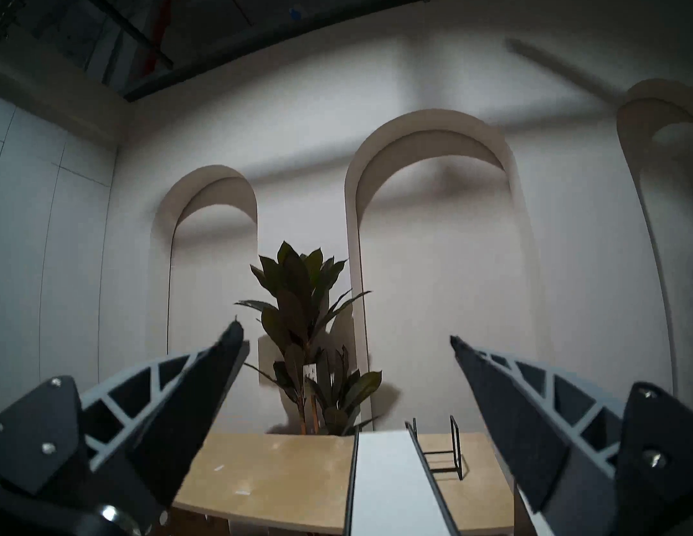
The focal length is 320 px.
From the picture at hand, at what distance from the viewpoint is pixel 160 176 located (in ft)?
6.277

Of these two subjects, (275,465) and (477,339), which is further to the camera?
(477,339)

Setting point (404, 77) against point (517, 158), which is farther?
point (404, 77)

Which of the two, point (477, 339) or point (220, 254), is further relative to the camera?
point (220, 254)

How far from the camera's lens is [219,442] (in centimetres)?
118.5

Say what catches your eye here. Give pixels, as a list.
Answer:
- black-covered book (389,509)

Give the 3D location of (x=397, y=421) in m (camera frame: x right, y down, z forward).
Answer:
(0.236, 0.722, 1.438)

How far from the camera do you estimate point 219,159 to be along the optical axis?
1.790m

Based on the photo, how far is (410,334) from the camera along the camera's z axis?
1486mm

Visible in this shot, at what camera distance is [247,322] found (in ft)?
5.720

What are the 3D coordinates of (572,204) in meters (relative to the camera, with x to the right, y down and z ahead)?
(0.940, -0.262, 1.194)

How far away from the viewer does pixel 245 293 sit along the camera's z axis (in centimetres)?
178.0

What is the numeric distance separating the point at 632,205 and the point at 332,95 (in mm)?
1538

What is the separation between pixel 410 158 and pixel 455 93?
1.264 ft

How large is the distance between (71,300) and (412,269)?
6.560 ft

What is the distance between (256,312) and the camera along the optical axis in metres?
1.736

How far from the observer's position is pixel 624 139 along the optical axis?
4.319 feet

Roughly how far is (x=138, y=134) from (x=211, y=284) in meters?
1.285
